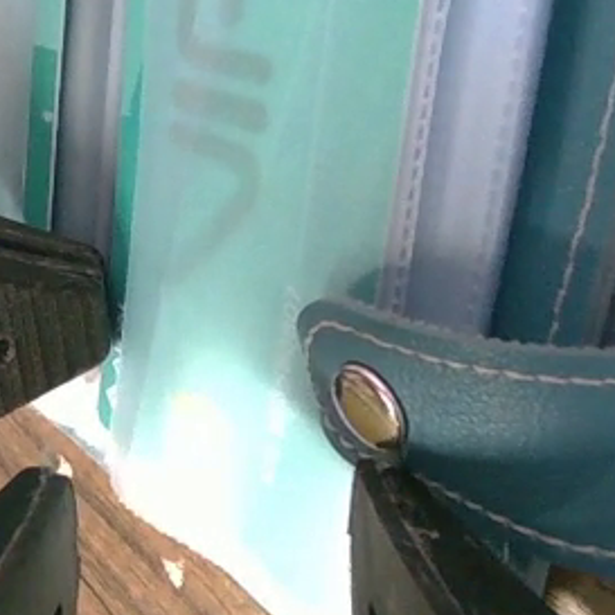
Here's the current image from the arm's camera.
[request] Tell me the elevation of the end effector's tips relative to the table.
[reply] 2.6 cm
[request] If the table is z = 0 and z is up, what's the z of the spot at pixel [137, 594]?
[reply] 0.0 cm
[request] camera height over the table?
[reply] 8.7 cm
